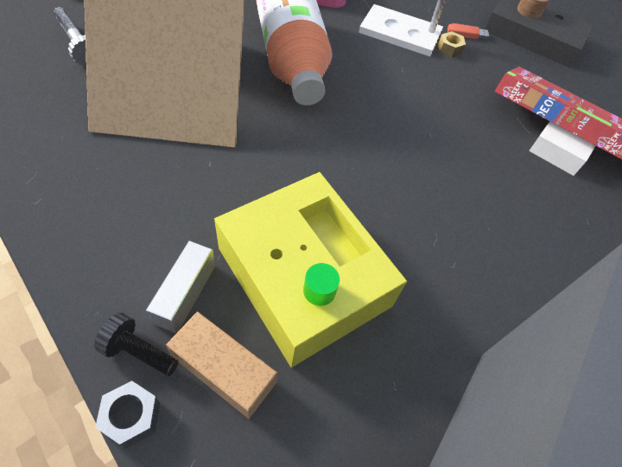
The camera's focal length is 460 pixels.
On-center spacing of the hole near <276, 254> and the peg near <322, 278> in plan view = 1.6 inches
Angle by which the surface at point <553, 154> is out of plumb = 0°
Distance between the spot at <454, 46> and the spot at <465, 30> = 1.8 inches
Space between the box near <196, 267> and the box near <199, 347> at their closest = 0.3 inches
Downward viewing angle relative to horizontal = 57°
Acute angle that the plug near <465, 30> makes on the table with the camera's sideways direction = 6°
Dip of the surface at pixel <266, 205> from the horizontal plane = 0°
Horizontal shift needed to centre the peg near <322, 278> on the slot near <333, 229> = 2.0 inches
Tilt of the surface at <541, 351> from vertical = 0°
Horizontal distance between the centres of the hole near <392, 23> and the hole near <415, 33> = 1.1 inches
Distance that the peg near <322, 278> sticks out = 0.7 inches
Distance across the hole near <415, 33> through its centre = 0.7 inches
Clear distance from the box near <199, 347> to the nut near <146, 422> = 1.0 inches
